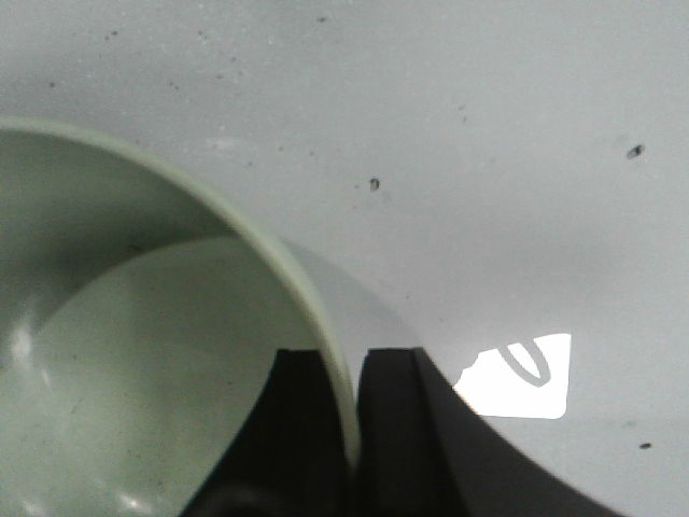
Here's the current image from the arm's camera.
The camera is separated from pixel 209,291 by 15.1 centimeters.
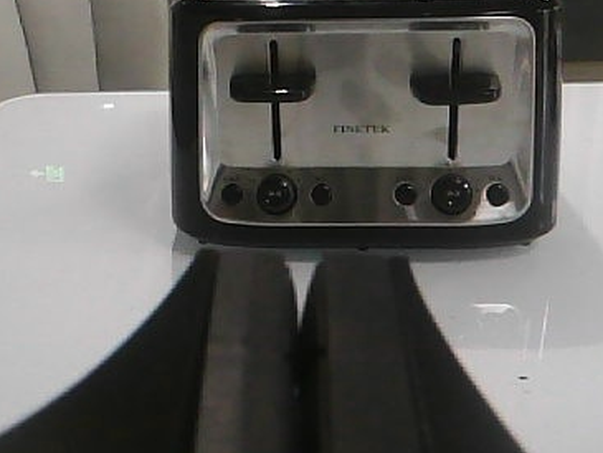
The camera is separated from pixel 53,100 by 90.6 centimeters.
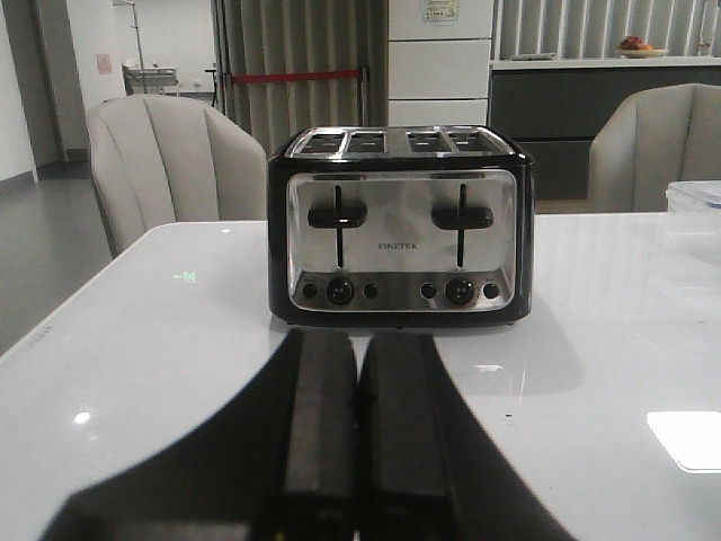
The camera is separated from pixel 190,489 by 6.6 centimeters.
